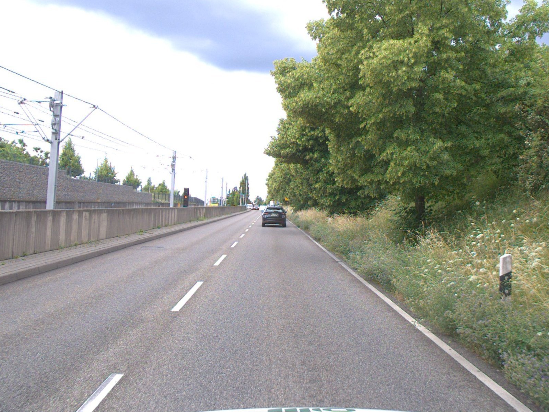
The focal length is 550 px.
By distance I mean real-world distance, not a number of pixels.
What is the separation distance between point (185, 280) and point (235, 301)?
7.96 feet

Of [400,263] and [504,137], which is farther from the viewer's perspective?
[504,137]

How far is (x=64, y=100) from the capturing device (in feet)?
88.5

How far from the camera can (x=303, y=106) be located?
1571 centimetres

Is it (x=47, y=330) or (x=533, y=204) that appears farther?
(x=533, y=204)

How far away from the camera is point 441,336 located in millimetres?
6816

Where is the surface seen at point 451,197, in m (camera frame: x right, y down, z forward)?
(6.54, -0.29, 20.42)

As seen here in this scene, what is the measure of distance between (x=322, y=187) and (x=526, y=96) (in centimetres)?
1566

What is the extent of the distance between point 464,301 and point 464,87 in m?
10.1

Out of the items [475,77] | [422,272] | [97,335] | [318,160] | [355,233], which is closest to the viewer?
[97,335]

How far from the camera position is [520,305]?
19.0 ft

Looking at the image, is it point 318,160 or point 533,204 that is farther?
point 318,160

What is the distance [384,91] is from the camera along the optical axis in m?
13.5

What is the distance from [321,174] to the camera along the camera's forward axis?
29777 millimetres

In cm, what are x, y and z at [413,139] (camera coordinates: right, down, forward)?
(356, -160, 1408)

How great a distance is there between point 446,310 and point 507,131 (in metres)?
9.07

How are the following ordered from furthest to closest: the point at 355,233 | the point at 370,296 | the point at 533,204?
the point at 355,233 → the point at 533,204 → the point at 370,296

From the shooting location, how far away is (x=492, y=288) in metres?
6.12

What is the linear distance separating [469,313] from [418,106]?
10.1 m

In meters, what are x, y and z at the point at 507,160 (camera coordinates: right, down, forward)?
(6.35, -1.18, 14.96)

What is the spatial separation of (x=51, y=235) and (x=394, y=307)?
32.0ft

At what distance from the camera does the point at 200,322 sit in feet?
24.0

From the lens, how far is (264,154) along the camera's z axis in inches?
1192
